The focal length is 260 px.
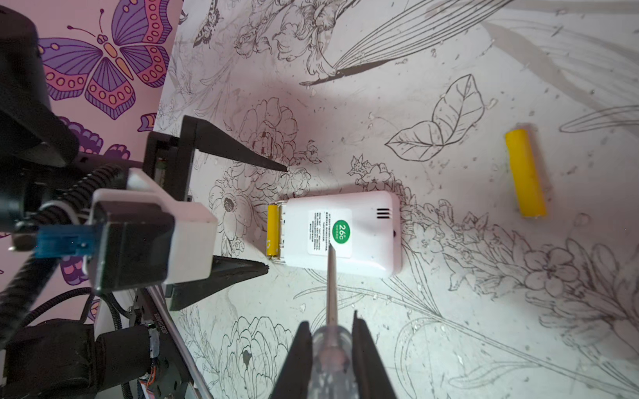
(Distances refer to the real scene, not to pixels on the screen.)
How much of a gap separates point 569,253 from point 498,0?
139 mm

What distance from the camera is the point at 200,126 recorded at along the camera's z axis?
0.621ft

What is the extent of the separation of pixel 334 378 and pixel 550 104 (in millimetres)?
158

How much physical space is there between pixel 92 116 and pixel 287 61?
1.516ft

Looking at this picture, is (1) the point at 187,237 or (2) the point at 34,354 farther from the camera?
(2) the point at 34,354

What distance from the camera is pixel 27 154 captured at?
0.545ft

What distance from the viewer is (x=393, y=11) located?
0.194 m

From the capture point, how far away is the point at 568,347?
120mm

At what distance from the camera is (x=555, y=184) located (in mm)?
126

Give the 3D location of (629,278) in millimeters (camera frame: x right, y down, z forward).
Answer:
(133, 32, 109)

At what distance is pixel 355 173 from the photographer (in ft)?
0.680

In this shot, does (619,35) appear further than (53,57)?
No

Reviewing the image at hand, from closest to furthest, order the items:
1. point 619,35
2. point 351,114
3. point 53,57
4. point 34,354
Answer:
1. point 619,35
2. point 351,114
3. point 34,354
4. point 53,57

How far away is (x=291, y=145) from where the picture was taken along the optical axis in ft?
0.846

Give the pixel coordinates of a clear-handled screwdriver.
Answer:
(330, 362)

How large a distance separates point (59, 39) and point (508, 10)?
64.4 cm

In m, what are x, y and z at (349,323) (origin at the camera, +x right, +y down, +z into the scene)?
(0.023, 0.086, 0.201)

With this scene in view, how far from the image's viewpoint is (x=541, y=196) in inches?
4.94
